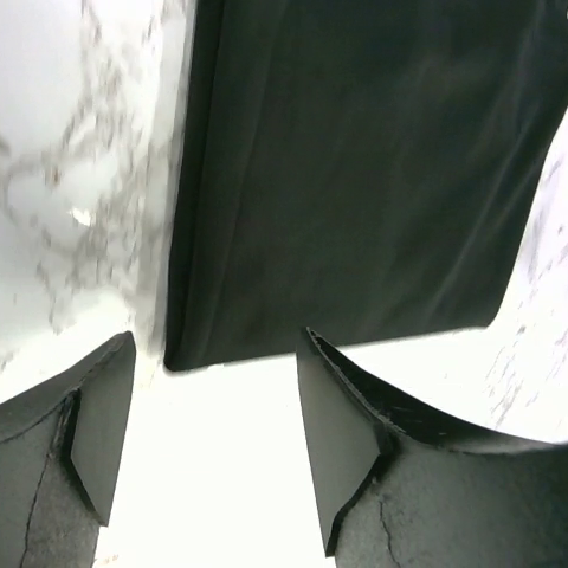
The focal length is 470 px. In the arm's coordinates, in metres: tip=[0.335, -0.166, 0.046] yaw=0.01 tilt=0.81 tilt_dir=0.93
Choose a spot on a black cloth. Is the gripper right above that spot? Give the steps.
Black cloth: pixel (368, 139)
Spot straight below the gripper: (166, 315)
Offset right in the image ≈ 0.094 m
Offset up in the image ≈ 0.066 m
Image right, in the arm's axes = (cos(yaw), sin(yaw)) = (cos(0.01), sin(0.01)) = (1.000, 0.010)
Image up, in the arm's axes = (-sin(yaw), cos(yaw)) = (-0.010, 1.000)
Move = offset right × image right + offset up × image up = 0.094 × (1.000, 0.010) + 0.066 × (-0.010, 1.000) = (0.093, 0.067) m
Target = tip + move = (0.335, -0.166) + (0.093, 0.067) = (0.428, -0.099) m
Distance to move = √(0.093² + 0.067²) = 0.115 m
Lined up (within 0.02 m)? 0.115 ≥ 0.02, so no
